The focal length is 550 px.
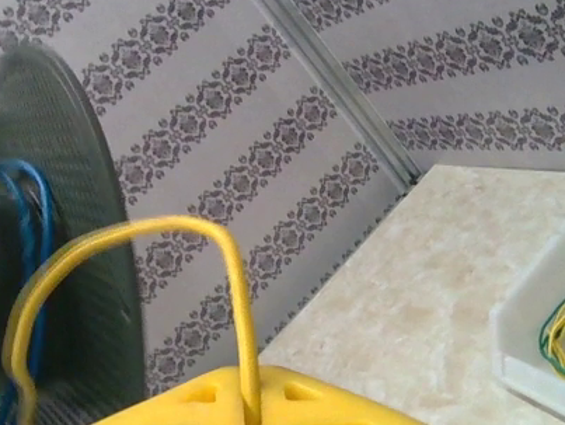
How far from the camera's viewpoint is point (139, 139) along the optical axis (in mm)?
857

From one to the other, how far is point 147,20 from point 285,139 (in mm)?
301

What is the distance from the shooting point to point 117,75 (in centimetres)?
83.1

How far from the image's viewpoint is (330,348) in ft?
2.597

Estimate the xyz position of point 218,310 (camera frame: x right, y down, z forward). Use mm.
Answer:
(-111, 166, 944)

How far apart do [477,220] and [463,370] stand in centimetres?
24.7

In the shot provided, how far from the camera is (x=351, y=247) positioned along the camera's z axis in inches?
40.66

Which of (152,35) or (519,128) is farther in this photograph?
(152,35)

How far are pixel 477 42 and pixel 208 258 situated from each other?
523 mm

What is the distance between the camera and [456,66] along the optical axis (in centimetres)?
74.1

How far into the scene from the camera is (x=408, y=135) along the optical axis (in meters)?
0.968

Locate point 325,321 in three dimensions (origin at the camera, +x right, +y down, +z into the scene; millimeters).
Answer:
(64, 163, 843)

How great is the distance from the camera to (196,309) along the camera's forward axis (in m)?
0.928

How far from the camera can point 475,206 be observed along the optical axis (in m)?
0.813

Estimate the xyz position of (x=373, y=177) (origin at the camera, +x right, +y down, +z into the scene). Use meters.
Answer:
(0.167, -0.066, 1.034)

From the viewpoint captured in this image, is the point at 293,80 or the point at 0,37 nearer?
the point at 0,37

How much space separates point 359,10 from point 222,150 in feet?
1.014

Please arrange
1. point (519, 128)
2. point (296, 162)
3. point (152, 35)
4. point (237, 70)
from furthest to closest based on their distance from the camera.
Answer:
point (296, 162), point (237, 70), point (152, 35), point (519, 128)

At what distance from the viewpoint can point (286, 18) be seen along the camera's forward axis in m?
0.907

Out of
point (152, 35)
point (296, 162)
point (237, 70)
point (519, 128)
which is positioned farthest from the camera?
point (296, 162)

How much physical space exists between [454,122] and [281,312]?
43.3 centimetres

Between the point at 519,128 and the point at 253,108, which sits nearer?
the point at 519,128
